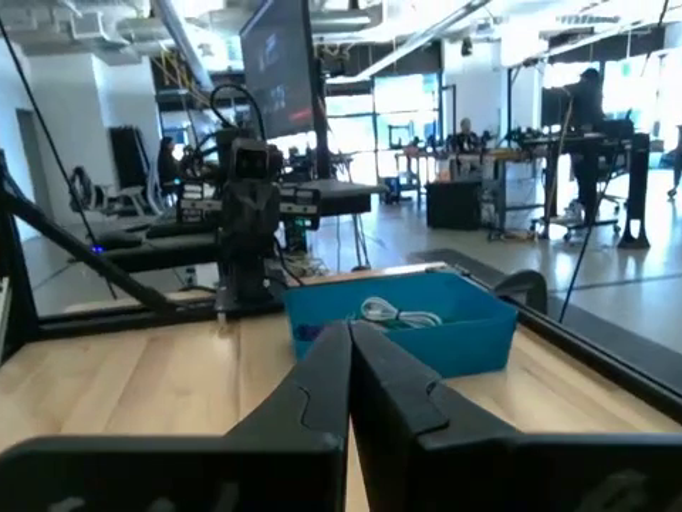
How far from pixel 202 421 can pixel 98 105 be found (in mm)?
5179

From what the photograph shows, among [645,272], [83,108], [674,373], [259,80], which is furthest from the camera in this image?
[83,108]

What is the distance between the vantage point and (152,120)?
490.8 cm

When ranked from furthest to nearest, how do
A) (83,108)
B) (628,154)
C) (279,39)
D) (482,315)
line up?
(83,108) > (628,154) > (279,39) > (482,315)

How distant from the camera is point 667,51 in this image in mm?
4936

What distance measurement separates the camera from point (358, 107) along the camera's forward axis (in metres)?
5.251

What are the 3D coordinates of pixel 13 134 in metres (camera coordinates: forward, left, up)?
(4.417, 3.327, 1.237)

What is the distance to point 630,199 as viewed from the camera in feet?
13.632

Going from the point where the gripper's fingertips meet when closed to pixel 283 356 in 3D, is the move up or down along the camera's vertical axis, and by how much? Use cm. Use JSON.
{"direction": "down", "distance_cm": 11.3}

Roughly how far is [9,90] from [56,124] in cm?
51.8

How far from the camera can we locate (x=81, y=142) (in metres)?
4.710

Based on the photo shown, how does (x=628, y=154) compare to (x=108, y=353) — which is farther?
(x=628, y=154)

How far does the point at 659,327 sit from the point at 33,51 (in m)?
5.767

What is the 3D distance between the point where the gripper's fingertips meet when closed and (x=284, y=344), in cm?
53.8

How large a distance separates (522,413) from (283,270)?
1.584 feet

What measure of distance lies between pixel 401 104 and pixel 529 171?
1580 millimetres

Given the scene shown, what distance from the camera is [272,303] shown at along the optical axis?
74.9cm

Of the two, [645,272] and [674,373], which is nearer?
[674,373]

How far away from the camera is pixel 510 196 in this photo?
4.954 meters

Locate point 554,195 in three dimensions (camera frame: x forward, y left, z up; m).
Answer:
(4.455, -1.995, 0.566)

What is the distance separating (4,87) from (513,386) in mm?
5590

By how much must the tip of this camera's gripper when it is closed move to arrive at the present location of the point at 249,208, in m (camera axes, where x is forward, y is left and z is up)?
(0.475, 0.121, 0.080)

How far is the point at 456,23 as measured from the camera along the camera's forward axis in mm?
5150

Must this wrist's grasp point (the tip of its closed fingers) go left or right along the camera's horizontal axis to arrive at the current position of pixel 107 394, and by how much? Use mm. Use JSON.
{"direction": "left", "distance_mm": 279}

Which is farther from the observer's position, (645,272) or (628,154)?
(628,154)

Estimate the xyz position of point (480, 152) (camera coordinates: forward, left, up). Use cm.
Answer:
(491.6, -144.9, 107.4)

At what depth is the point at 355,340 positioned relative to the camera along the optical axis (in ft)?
0.308
